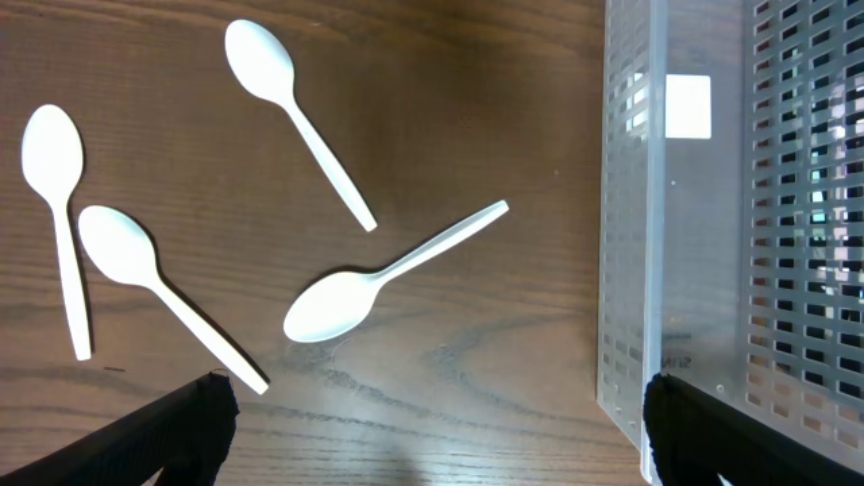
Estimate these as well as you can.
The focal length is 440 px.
Q1. How far forward of the tool tip is the white spoon @ (118, 245), along the tool axis? Roughly is fine. Reply in plain English.
A1. Looks like 19 cm.

Q2. In 3D, how far are the fingertips from the white container @ (733, 228)? Roughly is fine. Reply in plain English.
A2. roughly 31 cm

Q3. Does the white spoon @ (118, 245) appear on the left or right relative to the tool tip? Reply in plain English.
A3. Left for the white spoon @ (118, 245).

